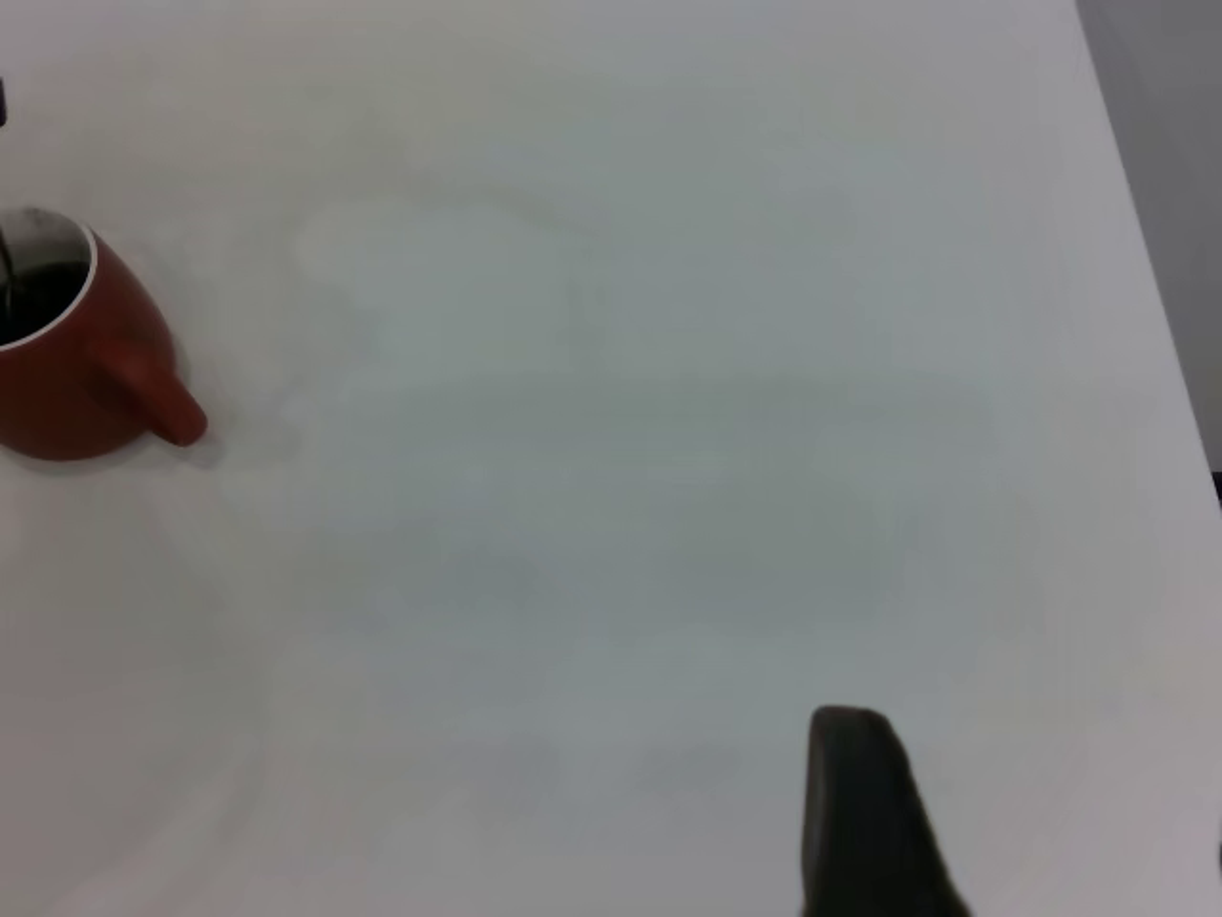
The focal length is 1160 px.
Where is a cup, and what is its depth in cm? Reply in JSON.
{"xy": [75, 365], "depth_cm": 48.1}
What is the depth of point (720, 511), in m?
0.528
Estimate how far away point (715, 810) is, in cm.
46.3
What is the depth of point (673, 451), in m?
0.543
